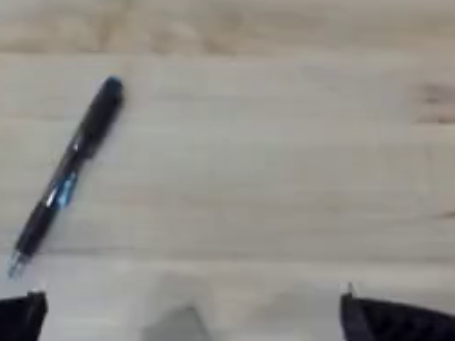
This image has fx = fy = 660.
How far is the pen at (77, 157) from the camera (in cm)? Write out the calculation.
True size ≈ 14.4 cm
Endpoints: (13, 276), (120, 80)
Size in the image = √((120 − 13)² + (276 − 80)²) = 223 px
Distance from the camera = focal length × true size / size in the image = 660 × 14.4 / 223 = 42.6 cm
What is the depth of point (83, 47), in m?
0.440
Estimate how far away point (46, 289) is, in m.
0.420
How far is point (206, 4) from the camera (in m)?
0.439
